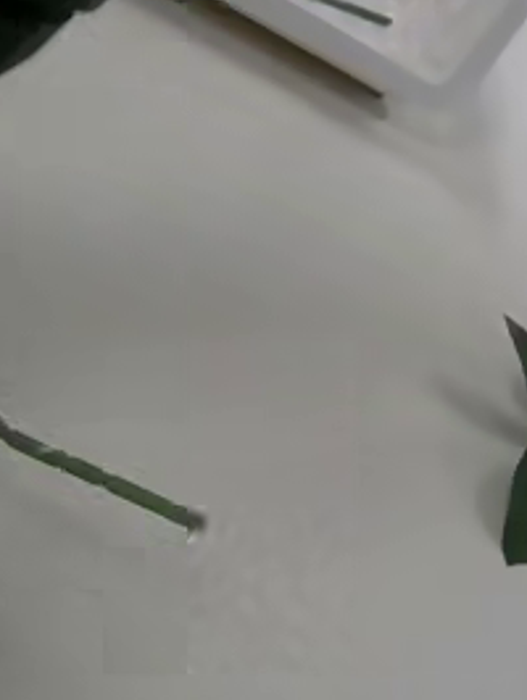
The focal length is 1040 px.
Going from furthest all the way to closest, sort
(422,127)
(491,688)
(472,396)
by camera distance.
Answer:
(422,127)
(472,396)
(491,688)

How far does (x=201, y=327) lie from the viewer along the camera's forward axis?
0.444 metres

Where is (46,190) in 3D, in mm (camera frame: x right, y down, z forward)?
(-96, -70, 448)

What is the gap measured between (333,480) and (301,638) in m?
0.080

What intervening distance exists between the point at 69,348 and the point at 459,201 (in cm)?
34.4

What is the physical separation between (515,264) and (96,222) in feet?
0.972

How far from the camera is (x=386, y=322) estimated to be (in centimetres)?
52.3

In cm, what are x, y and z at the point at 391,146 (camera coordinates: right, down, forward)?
(7.9, -12.8, 66.0)

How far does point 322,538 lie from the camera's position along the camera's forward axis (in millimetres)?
401

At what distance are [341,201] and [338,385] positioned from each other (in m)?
0.149

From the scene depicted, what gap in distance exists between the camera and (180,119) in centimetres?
54.8

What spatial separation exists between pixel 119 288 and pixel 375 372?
13.2 cm

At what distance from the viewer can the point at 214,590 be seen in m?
0.354

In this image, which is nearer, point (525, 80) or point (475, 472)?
point (475, 472)

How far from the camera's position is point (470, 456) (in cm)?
48.7

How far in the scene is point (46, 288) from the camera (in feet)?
1.336

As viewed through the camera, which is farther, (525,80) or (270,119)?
(525,80)

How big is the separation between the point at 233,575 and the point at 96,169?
210 millimetres

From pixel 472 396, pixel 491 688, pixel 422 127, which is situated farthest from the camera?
pixel 422 127

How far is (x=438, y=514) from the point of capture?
448 millimetres

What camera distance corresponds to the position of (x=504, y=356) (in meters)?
0.564

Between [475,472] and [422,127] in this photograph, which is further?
[422,127]

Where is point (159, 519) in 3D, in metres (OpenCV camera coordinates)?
(-0.037, 0.060, 0.362)
